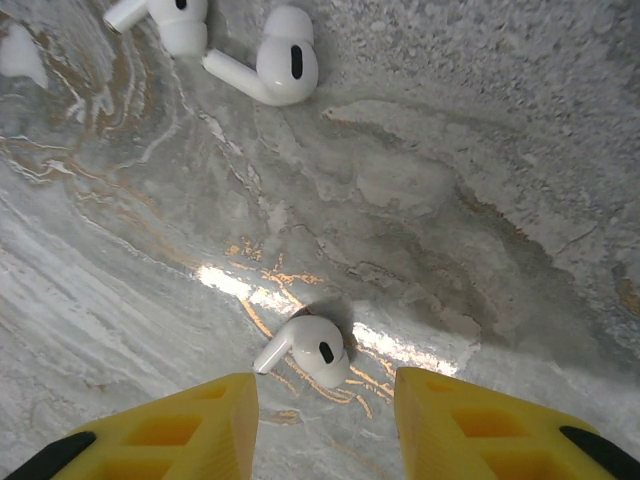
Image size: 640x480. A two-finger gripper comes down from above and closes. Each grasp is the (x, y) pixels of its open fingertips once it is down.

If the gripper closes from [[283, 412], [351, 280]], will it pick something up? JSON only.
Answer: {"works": true}

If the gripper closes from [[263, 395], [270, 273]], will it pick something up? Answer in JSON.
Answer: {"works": false, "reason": "slips"}

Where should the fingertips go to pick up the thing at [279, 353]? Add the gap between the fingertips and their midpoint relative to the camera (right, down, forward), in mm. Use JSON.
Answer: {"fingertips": [[234, 288], [389, 417]], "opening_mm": 62, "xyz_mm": [-4, 35, 120]}

